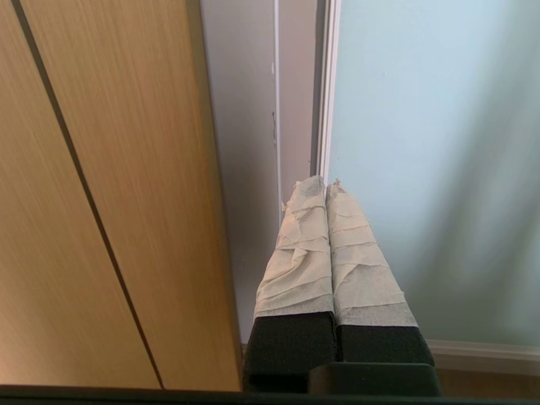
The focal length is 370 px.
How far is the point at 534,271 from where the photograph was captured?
0.640 meters

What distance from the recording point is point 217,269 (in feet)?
1.482

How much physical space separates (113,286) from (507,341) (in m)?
0.783

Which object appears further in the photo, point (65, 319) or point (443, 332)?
point (443, 332)

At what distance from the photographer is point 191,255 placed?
1.440 feet

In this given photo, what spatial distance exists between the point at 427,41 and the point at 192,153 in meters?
0.319

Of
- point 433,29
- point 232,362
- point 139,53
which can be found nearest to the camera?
point 139,53

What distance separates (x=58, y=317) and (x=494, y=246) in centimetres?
69.6

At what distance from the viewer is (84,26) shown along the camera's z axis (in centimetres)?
27.4

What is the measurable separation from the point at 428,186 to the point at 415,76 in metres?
0.173

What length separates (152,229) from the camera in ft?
1.353

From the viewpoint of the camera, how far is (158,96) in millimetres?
308

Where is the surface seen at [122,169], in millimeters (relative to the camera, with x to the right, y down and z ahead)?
(-142, -32, 361)

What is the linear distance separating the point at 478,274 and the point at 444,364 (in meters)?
0.257

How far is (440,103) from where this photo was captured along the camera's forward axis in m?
0.486

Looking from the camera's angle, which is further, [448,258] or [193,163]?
[448,258]

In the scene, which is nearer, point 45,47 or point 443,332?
point 45,47

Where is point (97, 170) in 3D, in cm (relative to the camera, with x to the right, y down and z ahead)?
(-16.6, -3.1, 36.2)

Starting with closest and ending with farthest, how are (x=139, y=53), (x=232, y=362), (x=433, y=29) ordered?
(x=139, y=53)
(x=433, y=29)
(x=232, y=362)

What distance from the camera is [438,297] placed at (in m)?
0.694

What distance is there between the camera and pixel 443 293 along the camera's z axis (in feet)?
2.254

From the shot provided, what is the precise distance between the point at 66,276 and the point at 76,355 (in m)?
0.207

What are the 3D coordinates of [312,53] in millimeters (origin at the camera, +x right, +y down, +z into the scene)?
(46, -163, 404)
